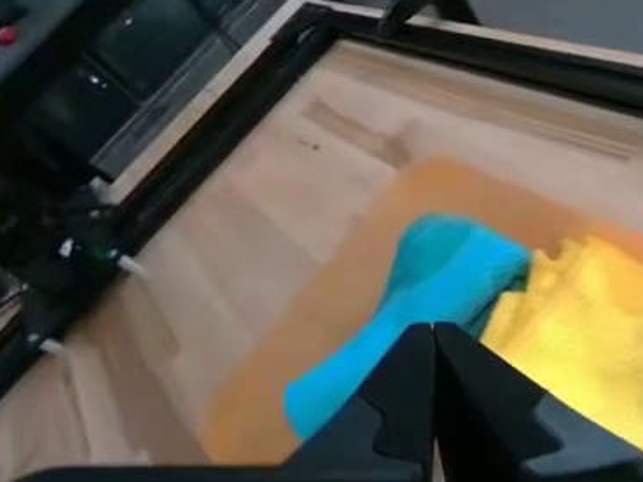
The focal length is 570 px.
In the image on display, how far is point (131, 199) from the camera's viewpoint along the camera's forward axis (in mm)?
612

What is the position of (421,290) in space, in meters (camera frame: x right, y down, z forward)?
(0.048, 0.023, 0.263)

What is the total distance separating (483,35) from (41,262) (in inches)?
17.44

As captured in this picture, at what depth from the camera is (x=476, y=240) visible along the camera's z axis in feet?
0.86

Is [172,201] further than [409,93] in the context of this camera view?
Yes

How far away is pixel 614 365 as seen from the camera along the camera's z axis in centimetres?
19.1

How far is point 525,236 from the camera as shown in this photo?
31.3cm

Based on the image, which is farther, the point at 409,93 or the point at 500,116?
the point at 409,93

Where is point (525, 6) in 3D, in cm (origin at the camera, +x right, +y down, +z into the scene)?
(69.9, -80.7, 188.9)

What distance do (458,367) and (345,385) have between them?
0.17 metres

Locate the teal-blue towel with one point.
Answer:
[414,311]

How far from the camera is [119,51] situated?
3.29 m

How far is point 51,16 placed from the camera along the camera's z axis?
0.86 meters

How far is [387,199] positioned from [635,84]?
0.17 m

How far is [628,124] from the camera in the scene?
31.1 centimetres

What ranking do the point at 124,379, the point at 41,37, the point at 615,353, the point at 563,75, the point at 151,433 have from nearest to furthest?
the point at 615,353
the point at 563,75
the point at 151,433
the point at 124,379
the point at 41,37

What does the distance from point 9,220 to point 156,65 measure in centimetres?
301.9

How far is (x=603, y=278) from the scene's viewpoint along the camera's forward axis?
209mm
